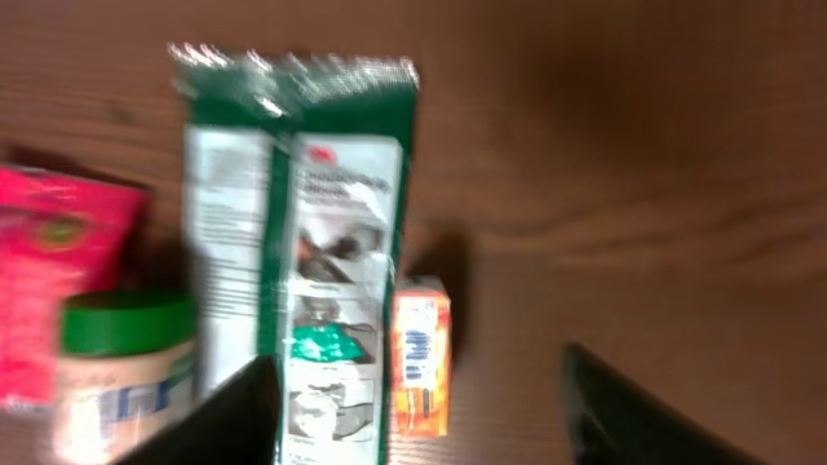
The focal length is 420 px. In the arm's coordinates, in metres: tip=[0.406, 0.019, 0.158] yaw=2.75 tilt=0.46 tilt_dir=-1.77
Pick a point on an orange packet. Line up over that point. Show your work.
Orange packet: pixel (420, 335)
Spot straight below the gripper: (431, 306)
Gap right in the image ~ -0.005 m
Gap up in the image ~ -0.014 m
Image right, in the arm's axes = (cos(yaw), sin(yaw)) = (cos(2.75), sin(2.75)) = (-0.924, 0.382)
Image up, in the arm's axes = (-sin(yaw), cos(yaw)) = (-0.382, -0.924)
Move = gap right * image right + gap up * image up = -0.005 * (-0.924, 0.382) + (-0.014) * (-0.382, -0.924) = (0.010, 0.011) m
Goal = tip + move = (0.406, 0.019) + (0.010, 0.011) = (0.416, 0.030) m
Length of the move = sqrt(0.010**2 + 0.011**2) = 0.015 m
Lined up already (within 0.02 m)? 0.015 < 0.02, so yes
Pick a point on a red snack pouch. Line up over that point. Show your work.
Red snack pouch: pixel (67, 215)
Spot straight below the gripper: (431, 306)
Gap right in the image ~ -0.228 m
Gap up in the image ~ 0.046 m
Image right, in the arm's axes = (cos(yaw), sin(yaw)) = (cos(2.75), sin(2.75)) = (-0.924, 0.382)
Image up, in the arm's axes = (-sin(yaw), cos(yaw)) = (-0.382, -0.924)
Move = gap right * image right + gap up * image up = -0.228 * (-0.924, 0.382) + 0.046 * (-0.382, -0.924) = (0.193, -0.130) m
Goal = tip + move = (0.406, 0.019) + (0.193, -0.130) = (0.599, -0.111) m
Length of the move = sqrt(0.193**2 + (-0.130)**2) = 0.233 m
Lined up already (within 0.02 m)? 0.233 >= 0.02, so no
